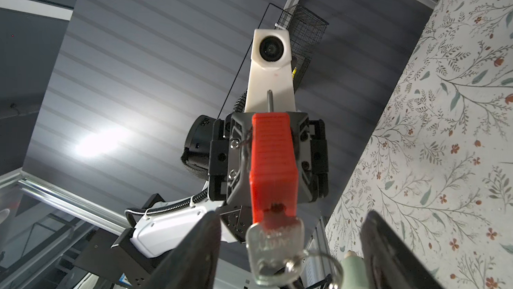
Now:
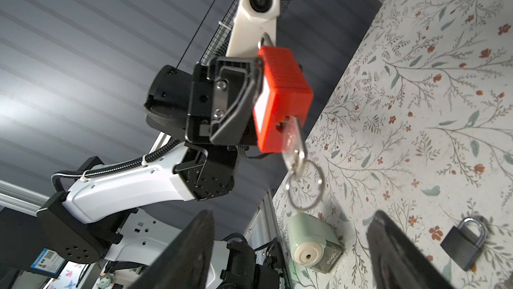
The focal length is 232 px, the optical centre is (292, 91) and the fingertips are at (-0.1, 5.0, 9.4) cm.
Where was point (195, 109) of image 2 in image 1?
[214, 168]
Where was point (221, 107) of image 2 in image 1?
[235, 168]
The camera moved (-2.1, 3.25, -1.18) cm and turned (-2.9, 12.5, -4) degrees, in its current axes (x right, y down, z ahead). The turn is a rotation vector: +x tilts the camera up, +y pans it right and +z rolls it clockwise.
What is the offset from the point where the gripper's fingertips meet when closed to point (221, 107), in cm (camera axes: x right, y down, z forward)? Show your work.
Match in image 1: (235, 168)
Lens distortion: small, but non-square pixels can throw off triangulation
Depth ≈ 17.8 cm
Right of the camera = (x - centre x) * depth / focal length = (221 - 292) * 17.8 / 232 = -5.4 cm
Down from the camera = (y - centre y) * depth / focal length = (107 - 91) * 17.8 / 232 = 1.2 cm
From the fingertips = (right, down, depth) - fingertips = (-5.4, 1.2, 17.8) - (-0.1, 5.0, 9.4) = (-5.3, -3.8, 8.4) cm
Would closing now pinch that exact spot? no
